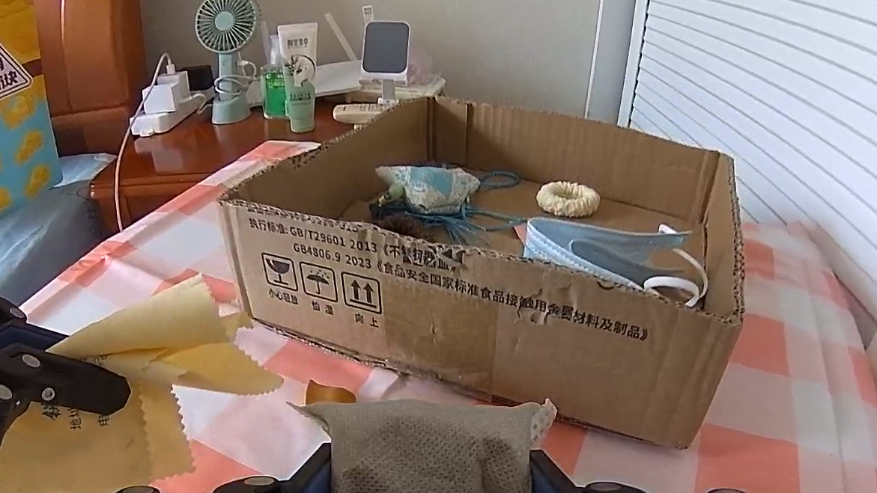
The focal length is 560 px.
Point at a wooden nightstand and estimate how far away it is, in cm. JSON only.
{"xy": [159, 166], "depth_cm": 65.6}
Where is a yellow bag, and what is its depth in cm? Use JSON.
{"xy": [1, 155], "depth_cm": 56.8}
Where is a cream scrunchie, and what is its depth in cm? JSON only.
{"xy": [567, 200], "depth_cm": 39.0}
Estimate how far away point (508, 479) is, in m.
0.12
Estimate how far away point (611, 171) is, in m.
0.42
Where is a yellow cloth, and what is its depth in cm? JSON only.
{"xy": [60, 456], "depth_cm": 17.4}
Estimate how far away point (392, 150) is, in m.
0.42
